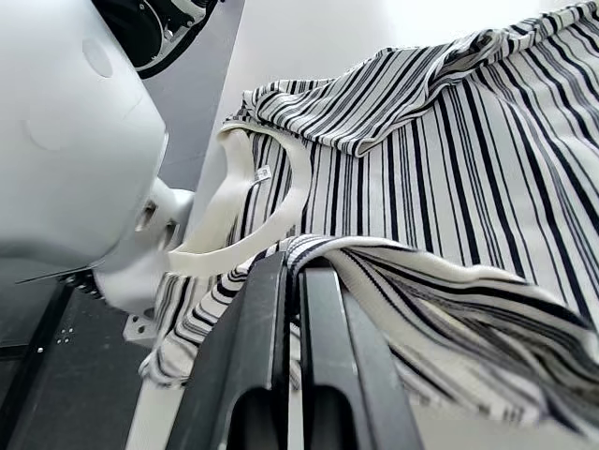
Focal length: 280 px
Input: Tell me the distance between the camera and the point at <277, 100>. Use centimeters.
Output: 26.4
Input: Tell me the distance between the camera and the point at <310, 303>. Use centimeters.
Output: 6.8
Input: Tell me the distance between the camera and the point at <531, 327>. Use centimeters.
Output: 11.3
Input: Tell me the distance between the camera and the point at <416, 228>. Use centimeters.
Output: 16.4
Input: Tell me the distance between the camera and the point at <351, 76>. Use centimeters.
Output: 25.4
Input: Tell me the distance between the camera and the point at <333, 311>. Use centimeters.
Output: 6.6
